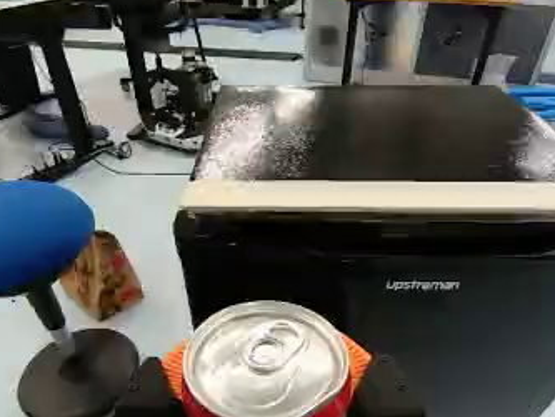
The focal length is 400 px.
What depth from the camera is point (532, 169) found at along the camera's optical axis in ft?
1.504

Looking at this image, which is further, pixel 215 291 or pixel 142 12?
pixel 142 12

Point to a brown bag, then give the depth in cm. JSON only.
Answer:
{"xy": [102, 277], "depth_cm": 120.0}

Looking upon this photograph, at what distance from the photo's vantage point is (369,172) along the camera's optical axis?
446 mm

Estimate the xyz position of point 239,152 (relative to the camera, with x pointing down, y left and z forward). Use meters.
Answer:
(-0.062, 0.044, 0.477)

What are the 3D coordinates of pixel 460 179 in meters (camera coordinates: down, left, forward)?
(-0.028, -0.193, 0.436)

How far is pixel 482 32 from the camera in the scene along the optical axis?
301.8 cm

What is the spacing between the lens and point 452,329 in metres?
0.418

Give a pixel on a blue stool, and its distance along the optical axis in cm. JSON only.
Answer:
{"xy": [2, 236], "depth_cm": 68.5}

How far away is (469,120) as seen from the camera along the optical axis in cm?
58.0

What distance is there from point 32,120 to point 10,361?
204.1cm

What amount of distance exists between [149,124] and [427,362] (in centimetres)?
233.0

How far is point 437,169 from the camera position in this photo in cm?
45.5

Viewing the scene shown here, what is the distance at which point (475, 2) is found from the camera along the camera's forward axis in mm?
2520

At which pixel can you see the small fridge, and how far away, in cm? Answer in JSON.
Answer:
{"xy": [432, 317], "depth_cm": 40.7}

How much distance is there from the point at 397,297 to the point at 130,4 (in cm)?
237.0

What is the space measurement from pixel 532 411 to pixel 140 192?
1.855 meters

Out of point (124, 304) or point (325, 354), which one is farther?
point (124, 304)

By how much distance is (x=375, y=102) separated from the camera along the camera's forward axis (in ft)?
2.108

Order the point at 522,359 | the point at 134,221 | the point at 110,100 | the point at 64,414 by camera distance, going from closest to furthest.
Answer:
1. the point at 522,359
2. the point at 64,414
3. the point at 134,221
4. the point at 110,100
